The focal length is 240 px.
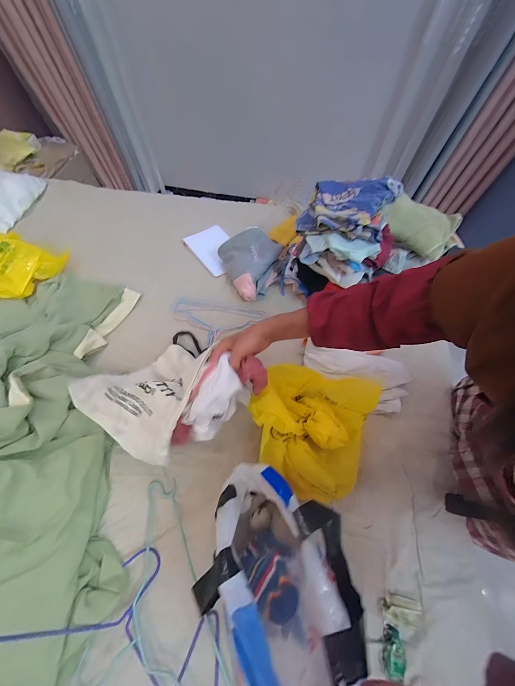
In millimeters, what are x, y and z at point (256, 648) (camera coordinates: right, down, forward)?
(-1, 325, 260)

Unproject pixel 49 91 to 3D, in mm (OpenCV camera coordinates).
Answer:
(-1075, -1304, 1268)

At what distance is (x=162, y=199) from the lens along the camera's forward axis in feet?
3.425

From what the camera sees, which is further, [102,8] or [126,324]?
[102,8]

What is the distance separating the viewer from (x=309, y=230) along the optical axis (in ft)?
1.942

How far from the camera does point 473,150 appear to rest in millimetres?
1363

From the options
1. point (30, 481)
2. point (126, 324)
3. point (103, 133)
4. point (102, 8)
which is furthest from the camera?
point (103, 133)

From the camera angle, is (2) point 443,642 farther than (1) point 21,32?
No

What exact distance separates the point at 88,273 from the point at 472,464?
3.757ft

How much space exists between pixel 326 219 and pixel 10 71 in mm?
2156

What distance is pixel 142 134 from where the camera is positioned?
1488mm

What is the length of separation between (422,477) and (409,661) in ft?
0.986

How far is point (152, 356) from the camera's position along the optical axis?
67.6 cm

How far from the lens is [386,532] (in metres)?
0.509

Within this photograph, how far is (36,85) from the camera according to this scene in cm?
125.4

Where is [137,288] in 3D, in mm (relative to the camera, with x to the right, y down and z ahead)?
(-382, -173, 782)

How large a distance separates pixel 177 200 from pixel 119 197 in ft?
0.779

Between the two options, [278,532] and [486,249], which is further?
[278,532]

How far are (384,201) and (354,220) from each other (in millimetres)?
120

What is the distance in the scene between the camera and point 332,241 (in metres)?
0.563

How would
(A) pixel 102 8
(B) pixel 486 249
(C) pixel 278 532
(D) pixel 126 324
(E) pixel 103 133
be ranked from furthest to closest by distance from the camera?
(E) pixel 103 133
(A) pixel 102 8
(D) pixel 126 324
(C) pixel 278 532
(B) pixel 486 249

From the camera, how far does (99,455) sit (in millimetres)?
556

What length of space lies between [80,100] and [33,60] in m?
0.199
